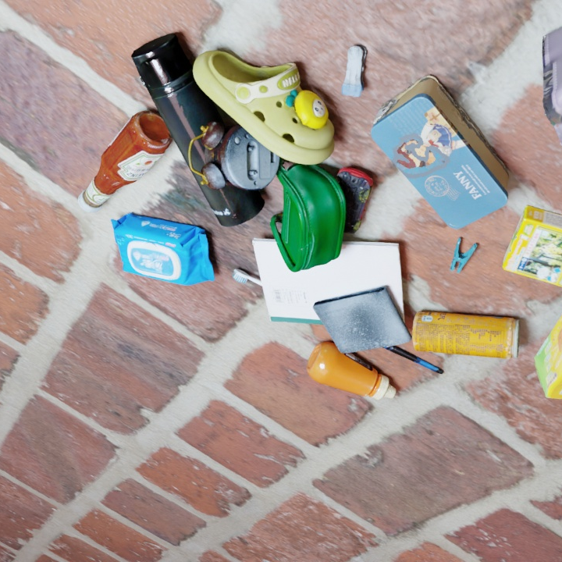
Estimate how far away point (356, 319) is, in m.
1.021
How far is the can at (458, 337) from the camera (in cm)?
101.1
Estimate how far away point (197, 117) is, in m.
0.879
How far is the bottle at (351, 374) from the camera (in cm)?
113.9
